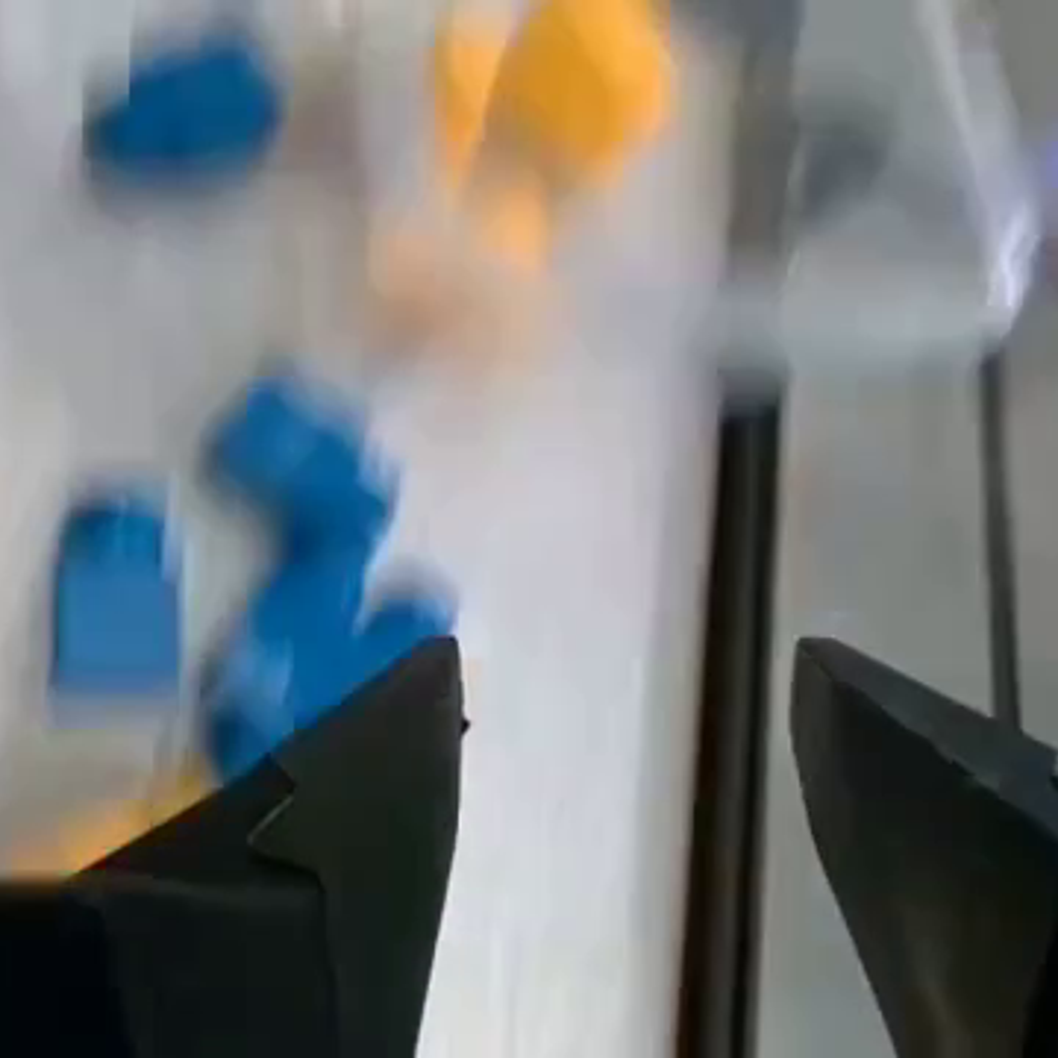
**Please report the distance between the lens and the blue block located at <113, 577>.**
It's about 10 inches away.

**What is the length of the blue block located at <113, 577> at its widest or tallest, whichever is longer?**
Around 2 inches long.

